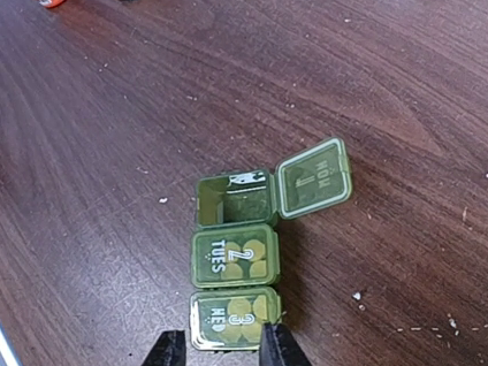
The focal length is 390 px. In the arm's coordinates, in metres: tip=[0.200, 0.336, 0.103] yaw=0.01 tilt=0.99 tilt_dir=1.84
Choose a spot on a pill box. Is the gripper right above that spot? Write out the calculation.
Pill box: pixel (235, 258)
Going straight down, the gripper lands at: (292, 338)
Error right in the image ≈ -0.019 m
Error up in the image ≈ 0.038 m
Image right, in the arm's axes = (cos(yaw), sin(yaw)) = (cos(0.01), sin(0.01)) = (1.000, 0.010)
Image up, in the arm's axes = (-sin(yaw), cos(yaw)) = (-0.010, 1.000)
Move = error right × image right + error up × image up = -0.019 × (1.000, 0.010) + 0.038 × (-0.010, 1.000) = (-0.019, 0.038) m
Target = tip + move = (0.200, 0.336) + (-0.019, 0.038) = (0.181, 0.374) m
Length of the move = √((-0.019)² + 0.038²) = 0.042 m
Lined up (within 0.02 m)? 0.042 ≥ 0.02, so no
